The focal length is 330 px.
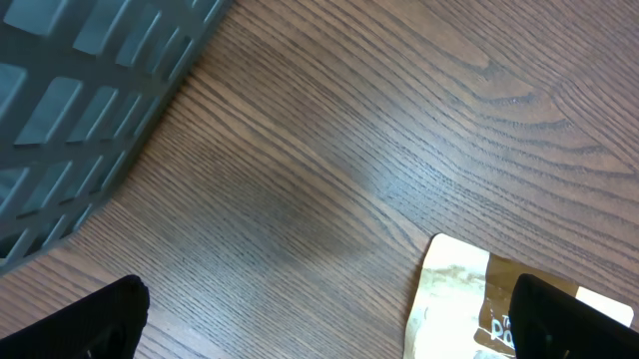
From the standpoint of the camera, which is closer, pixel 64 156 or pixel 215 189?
pixel 64 156

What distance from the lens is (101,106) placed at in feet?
0.429

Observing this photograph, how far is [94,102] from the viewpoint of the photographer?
0.409 feet

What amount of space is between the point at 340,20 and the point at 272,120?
0.268 ft

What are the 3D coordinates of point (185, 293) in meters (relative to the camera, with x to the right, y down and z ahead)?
(-0.101, 0.083, 0.237)

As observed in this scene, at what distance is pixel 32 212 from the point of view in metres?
0.133

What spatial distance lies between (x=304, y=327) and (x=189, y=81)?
195 mm

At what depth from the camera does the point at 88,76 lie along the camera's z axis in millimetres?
113

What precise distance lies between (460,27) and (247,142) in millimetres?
165

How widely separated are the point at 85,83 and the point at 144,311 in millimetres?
82

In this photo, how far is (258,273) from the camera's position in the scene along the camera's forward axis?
0.236 metres

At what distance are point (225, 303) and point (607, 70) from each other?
0.316m

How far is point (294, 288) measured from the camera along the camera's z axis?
23.7cm

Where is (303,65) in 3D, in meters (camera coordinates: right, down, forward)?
(-0.013, -0.079, 0.220)

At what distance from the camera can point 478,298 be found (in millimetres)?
237

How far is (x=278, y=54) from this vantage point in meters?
0.219

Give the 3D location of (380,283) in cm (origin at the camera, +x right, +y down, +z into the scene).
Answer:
(4.3, 7.5, 23.7)

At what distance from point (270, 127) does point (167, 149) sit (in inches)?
2.91

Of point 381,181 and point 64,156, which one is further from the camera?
point 381,181

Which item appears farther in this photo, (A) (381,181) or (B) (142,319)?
(A) (381,181)

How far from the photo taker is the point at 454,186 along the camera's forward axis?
0.752 feet

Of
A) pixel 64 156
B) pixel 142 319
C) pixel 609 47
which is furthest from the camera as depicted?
pixel 609 47

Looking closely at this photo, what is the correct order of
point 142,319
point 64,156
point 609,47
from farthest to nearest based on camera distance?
point 609,47
point 64,156
point 142,319
